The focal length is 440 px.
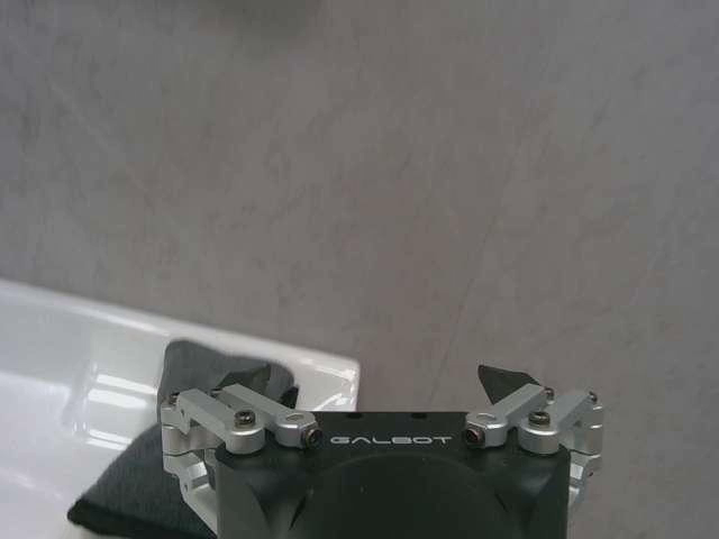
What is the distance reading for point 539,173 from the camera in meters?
0.39

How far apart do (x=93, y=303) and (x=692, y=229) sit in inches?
22.08

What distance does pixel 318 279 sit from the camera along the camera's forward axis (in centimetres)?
40.9

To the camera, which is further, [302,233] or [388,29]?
[302,233]

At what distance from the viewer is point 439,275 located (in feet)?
1.37

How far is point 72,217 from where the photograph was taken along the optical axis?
1.232 feet

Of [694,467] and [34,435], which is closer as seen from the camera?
[34,435]

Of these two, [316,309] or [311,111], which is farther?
[316,309]

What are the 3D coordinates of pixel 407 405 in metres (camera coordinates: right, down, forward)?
(0.055, 0.139, 0.452)

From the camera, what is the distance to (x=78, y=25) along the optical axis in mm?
331

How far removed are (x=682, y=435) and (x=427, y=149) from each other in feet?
1.45

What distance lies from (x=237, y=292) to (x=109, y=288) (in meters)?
0.12

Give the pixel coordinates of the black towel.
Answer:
[135,483]

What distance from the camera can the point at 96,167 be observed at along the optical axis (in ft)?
1.20

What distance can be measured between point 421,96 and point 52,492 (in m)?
0.40

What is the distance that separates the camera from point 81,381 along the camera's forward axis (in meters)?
0.38

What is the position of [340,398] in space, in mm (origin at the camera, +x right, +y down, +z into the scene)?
(-11, 113, 392)

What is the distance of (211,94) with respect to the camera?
1.164 feet
